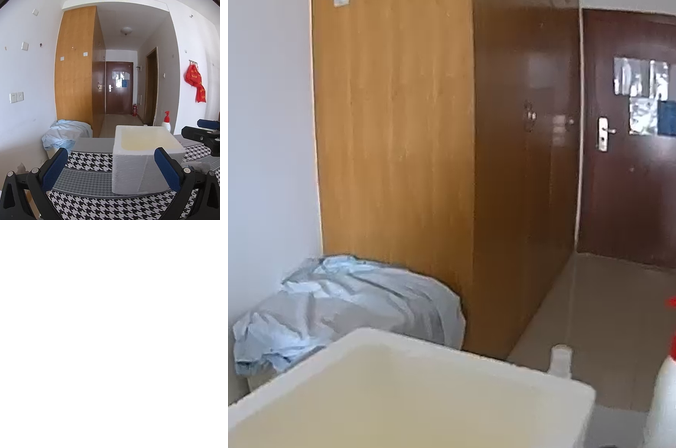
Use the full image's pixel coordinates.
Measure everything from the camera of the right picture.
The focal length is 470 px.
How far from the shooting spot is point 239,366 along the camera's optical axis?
122.1 cm

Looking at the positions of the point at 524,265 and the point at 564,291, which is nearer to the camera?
the point at 524,265

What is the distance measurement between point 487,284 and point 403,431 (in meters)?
1.386

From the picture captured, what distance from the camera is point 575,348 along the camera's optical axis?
7.416 feet

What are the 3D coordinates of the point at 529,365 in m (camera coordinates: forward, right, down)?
(2.074, 0.365, 0.639)

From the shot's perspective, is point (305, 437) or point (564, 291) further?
point (564, 291)

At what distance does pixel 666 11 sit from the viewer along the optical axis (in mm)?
3241

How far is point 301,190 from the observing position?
1.587 metres

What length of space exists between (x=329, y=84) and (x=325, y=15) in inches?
10.40

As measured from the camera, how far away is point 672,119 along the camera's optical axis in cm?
340.8

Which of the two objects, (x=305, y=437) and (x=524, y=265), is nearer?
(x=305, y=437)

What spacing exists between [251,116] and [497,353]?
1353 mm

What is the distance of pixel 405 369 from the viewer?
31.8 cm

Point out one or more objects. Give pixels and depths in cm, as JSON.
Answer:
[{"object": "pump bottle", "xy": [675, 403], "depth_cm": 31.6}]

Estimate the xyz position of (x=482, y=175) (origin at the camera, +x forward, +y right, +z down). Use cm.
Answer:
(152.9, 10.1, -16.1)

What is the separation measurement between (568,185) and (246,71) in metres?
2.439

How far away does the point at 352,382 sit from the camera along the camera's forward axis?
31.0cm

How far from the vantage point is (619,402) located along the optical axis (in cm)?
178.3
